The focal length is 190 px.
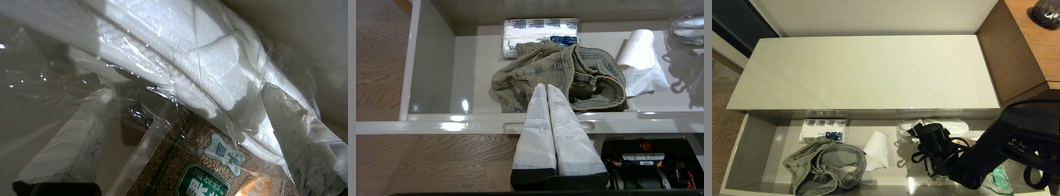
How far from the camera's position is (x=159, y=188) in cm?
12.5

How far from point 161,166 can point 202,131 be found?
39 millimetres

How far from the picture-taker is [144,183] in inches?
4.94

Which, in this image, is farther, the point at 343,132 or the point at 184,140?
the point at 343,132

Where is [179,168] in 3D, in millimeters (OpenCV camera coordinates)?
(4, 49, 130)

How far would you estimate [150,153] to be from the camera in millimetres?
132

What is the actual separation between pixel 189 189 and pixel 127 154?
5.1 centimetres

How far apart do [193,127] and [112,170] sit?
0.07 m

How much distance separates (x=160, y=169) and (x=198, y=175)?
26 mm

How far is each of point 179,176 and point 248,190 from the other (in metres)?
0.06

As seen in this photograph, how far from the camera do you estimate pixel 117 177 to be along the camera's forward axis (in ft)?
0.42

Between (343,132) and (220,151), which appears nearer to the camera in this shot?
(220,151)

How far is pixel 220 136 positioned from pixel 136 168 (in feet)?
0.21

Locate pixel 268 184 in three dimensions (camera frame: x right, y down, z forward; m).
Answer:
(0.079, 0.072, 0.155)

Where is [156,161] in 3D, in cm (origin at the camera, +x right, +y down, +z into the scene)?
(-1.2, 4.4, 13.1)

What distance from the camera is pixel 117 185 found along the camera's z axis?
12.4 cm

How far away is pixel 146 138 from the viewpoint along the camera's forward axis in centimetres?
13.6

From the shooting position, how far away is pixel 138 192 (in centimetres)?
12.3

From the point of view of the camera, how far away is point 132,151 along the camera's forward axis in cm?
13.8

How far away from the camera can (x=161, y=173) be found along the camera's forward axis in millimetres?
128

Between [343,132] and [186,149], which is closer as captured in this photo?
[186,149]
